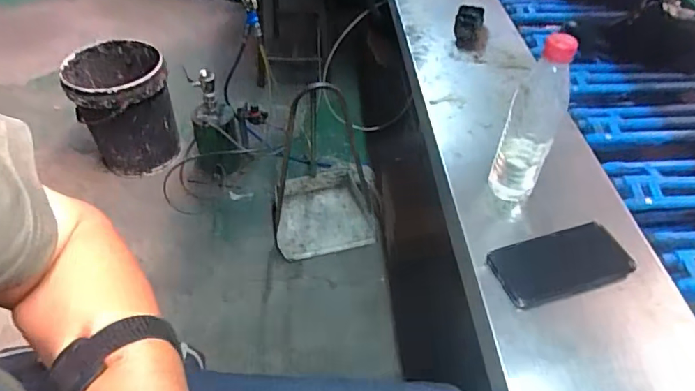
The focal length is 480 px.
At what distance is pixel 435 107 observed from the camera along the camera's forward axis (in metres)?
0.846

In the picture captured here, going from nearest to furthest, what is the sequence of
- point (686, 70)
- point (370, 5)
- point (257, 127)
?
point (686, 70) < point (370, 5) < point (257, 127)

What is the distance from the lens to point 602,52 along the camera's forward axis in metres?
1.074

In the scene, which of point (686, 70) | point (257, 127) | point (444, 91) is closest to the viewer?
point (444, 91)

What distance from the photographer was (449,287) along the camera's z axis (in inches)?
53.79

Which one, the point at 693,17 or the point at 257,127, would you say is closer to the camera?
the point at 693,17

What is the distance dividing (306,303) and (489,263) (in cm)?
100.6

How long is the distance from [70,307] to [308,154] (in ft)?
5.548

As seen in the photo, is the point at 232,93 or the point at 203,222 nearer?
the point at 203,222

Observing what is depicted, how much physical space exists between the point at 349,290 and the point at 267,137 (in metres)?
0.808

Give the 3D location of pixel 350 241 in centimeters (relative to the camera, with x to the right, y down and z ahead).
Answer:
(1.1, 16.2, 168.8)

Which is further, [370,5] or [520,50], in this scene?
[370,5]

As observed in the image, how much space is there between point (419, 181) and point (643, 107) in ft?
2.790

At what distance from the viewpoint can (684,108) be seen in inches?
36.77

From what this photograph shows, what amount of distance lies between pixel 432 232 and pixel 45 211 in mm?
1256

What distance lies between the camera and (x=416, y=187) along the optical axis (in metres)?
1.656

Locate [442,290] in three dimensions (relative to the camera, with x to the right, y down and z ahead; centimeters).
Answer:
(26.9, 26.9, 137.4)

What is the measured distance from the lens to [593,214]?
65.1 cm

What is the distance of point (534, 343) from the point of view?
0.528 m

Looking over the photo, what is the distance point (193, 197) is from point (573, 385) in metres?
1.549

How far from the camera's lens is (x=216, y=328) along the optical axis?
1.473 metres

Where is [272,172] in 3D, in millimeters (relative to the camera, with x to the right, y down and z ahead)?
(-318, -96, 2046)

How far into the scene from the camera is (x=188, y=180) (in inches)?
73.67
